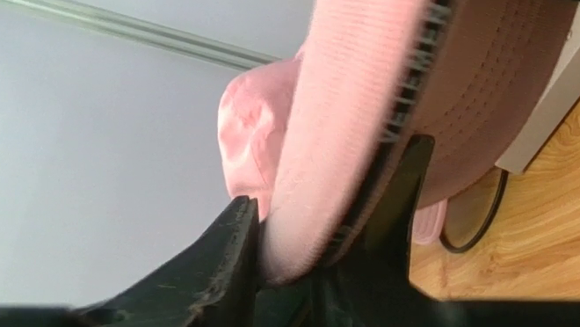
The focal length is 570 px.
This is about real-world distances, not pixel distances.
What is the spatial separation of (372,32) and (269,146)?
0.397 meters

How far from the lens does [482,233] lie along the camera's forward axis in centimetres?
50.2

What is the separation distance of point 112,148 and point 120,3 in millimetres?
254

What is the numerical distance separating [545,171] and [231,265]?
1.274 feet

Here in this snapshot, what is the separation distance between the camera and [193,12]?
95.6cm

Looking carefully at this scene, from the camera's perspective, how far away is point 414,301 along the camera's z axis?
8.5 centimetres

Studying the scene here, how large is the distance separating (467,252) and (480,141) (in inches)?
16.16

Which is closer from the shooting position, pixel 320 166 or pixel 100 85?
pixel 320 166

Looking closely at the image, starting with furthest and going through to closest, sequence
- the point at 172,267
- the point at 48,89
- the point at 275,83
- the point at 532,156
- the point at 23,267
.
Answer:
the point at 48,89 > the point at 23,267 > the point at 275,83 > the point at 532,156 > the point at 172,267

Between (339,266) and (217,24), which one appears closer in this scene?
(339,266)

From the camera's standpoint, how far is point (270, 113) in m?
0.485

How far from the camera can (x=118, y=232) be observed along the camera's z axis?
920 mm

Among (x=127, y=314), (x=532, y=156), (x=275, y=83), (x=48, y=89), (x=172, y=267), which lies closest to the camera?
(x=127, y=314)

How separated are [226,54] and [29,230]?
0.452 m

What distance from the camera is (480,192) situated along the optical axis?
1.736 ft

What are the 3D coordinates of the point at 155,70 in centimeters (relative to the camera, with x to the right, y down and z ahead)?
(-24.3, -16.8, 102.2)

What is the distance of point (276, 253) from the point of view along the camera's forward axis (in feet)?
0.379

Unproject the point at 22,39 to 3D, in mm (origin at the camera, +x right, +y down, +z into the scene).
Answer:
(-475, -221, 990)

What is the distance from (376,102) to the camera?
0.287ft

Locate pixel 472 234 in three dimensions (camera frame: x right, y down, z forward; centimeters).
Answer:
(16.8, 6.5, 52.5)

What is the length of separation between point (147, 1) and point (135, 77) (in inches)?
5.43

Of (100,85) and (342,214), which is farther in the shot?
(100,85)

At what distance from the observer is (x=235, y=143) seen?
1.677ft
